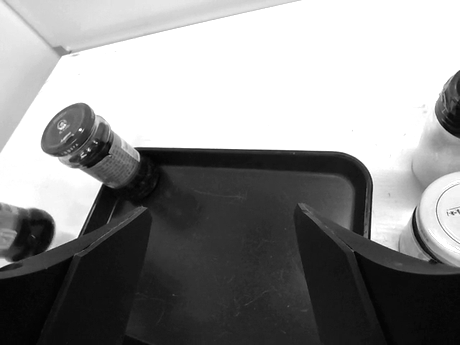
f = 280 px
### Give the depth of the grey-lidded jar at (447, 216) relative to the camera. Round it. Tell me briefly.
Maybe 7 in.

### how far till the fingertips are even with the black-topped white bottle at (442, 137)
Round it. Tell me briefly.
3 in in the pointing direction.

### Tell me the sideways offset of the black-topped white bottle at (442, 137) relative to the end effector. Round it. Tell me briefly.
I'd say 6 in to the right.

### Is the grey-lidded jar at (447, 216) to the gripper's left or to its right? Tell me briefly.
Right for the grey-lidded jar at (447, 216).

